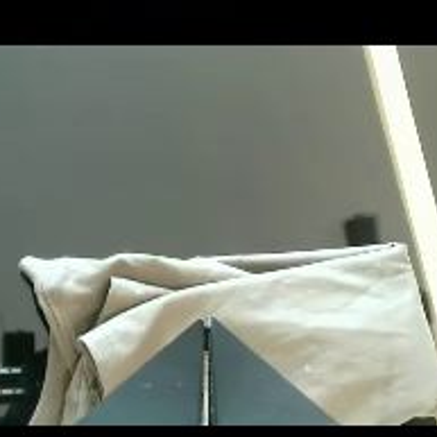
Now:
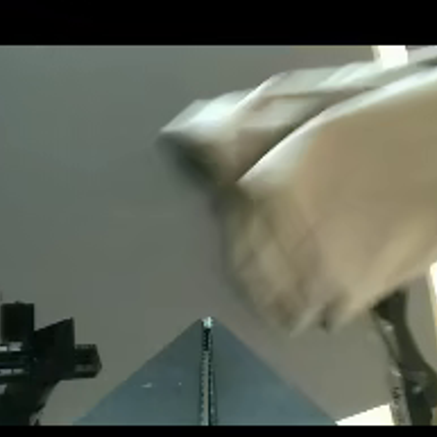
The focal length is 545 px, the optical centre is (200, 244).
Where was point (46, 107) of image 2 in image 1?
[53, 143]
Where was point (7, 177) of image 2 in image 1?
[15, 208]
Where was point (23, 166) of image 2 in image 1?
[30, 198]
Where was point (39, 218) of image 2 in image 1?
[44, 247]
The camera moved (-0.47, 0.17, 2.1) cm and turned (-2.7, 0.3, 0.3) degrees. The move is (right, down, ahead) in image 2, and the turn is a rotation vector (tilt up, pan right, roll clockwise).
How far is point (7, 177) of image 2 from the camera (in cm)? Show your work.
Same point in image 1: (15, 208)
Lens distortion: small
Corrected for the turn = (15, 208) rotated by (2.7, -0.3, -0.3) degrees = (11, 183)
Parallax in y = 183 - 177 = 6 px, too small to triangulate
Depth by eye ~ 39.0 cm
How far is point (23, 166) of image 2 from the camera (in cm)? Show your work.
Same point in image 1: (30, 198)
Lens distortion: small
Corrected for the turn = (30, 198) rotated by (2.7, -0.3, -0.3) degrees = (26, 173)
Parallax in y = 173 - 166 = 7 px, too small to triangulate
Depth by eye ~ 39.3 cm
